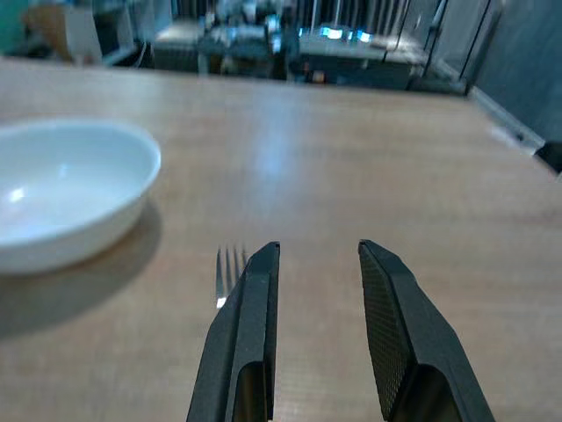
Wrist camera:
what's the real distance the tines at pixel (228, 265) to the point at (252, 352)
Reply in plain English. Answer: Measured point to point, the tines at pixel (228, 265) and the point at (252, 352) are 16.5 cm apart.
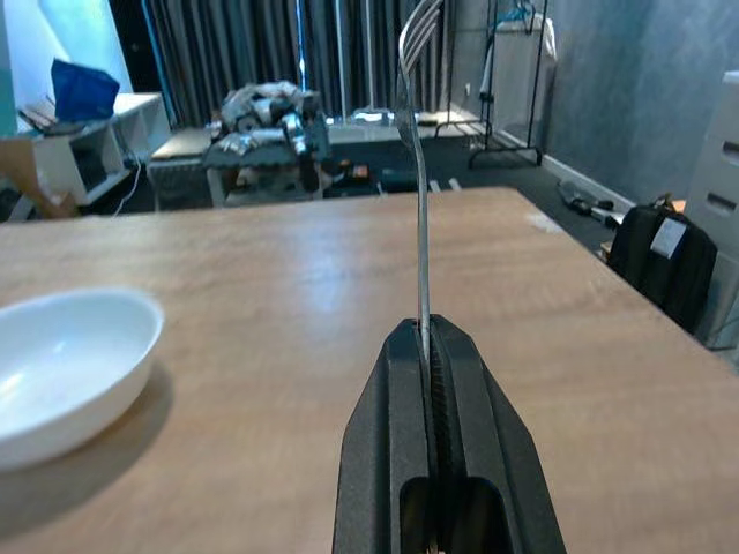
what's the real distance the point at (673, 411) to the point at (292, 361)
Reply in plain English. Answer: Measured point to point, the point at (673, 411) and the point at (292, 361) are 24.4 cm apart.
